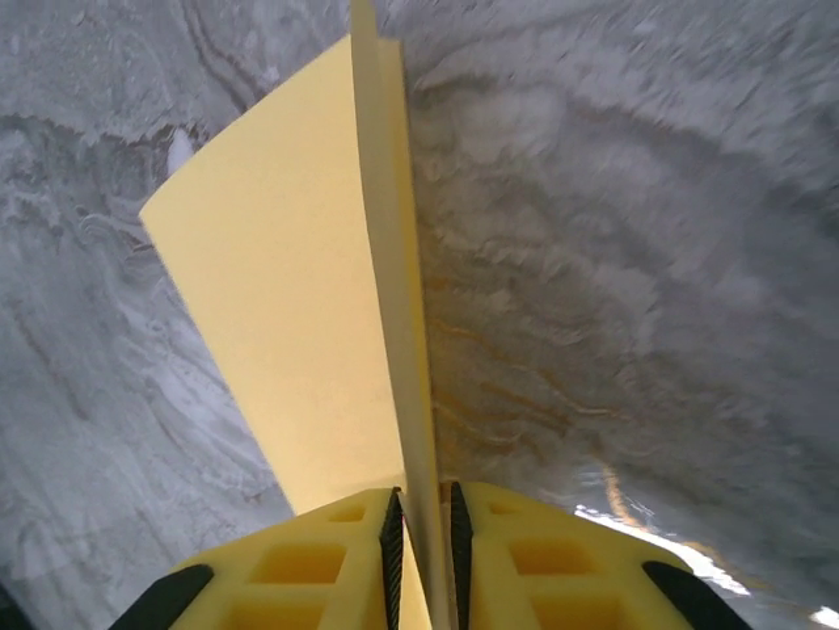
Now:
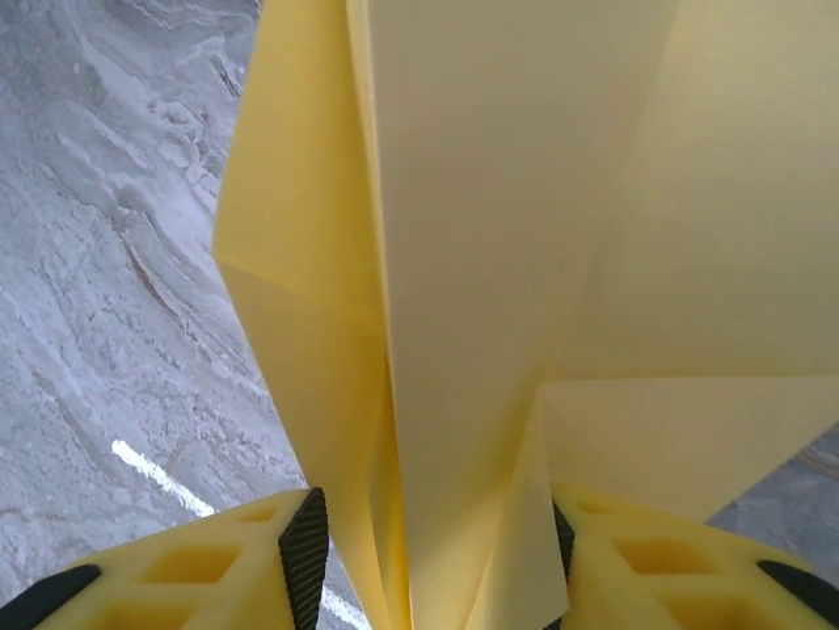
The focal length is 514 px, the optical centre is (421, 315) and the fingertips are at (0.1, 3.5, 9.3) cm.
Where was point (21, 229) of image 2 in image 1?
[115, 417]
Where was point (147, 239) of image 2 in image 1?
[161, 404]
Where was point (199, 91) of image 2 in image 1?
[161, 309]
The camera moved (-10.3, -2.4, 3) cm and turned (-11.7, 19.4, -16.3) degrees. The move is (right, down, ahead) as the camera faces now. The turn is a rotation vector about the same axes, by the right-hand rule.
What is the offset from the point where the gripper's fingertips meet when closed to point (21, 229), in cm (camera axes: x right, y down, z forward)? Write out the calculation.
Match in image 1: (115, 417)
Lens distortion: small
Corrected for the turn = (115, 417) rotated by (11.7, -19.4, 16.3) degrees = (-200, 177)
Disparity in x = -200 − 21 = -221 px
Pixels from centre = -200 − 421 = -621 px
Depth = (focal length × move right − pixels from centre × move ahead) ÷ disparity = (514 × (-10.3) − (-621) × 3) ÷ (-221) = (-5294.2 − (-1863)) ÷ (-221) = -3431.2 ÷ (-221) = 15.5 cm
Right of the camera = (x − centre x) × depth ÷ focal length = (21 − 421) × 15.5 ÷ 514 = -12.1 cm
Down from the camera = (y − centre y) × depth ÷ focal length = (229 − 315) × 15.5 ÷ 514 = -2.6 cm
Offset = (right, down, depth) − fingertips = (-12.1, -2.6, 15.5) − (0.1, 3.5, 9.3) = (-12.2, -6.1, 6.2) cm
If I closed now, would that point be between the fingertips? no
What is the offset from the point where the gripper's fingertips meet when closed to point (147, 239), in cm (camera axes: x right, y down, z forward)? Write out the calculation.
Match in image 1: (161, 404)
Lens distortion: small
Corrected for the turn = (161, 404) rotated by (11.7, -19.4, 16.3) degrees = (-118, 180)
Disparity in x = -118 − 147 = -265 px
Pixels from centre = -118 − 421 = -539 px
Depth = (focal length × move right − pixels from centre × move ahead) ÷ disparity = (514 × (-10.3) − (-539) × 3) ÷ (-265) = (-5294.2 − (-1617)) ÷ (-265) = -3677.2 ÷ (-265) = 13.9 cm
Right of the camera = (x − centre x) × depth ÷ focal length = (147 − 421) × 13.9 ÷ 514 = -7.4 cm
Down from the camera = (y − centre y) × depth ÷ focal length = (239 − 315) × 13.9 ÷ 514 = -2.1 cm
Offset = (right, down, depth) − fingertips = (-7.4, -2.1, 13.9) − (0.1, 3.5, 9.3) = (-7.5, -5.6, 4.6) cm
If I closed now, would that point be between the fingertips? no
